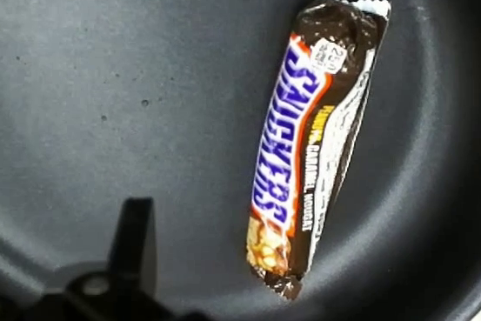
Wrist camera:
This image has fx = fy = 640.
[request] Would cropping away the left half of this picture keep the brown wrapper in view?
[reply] yes
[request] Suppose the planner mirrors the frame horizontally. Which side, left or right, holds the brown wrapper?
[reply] left
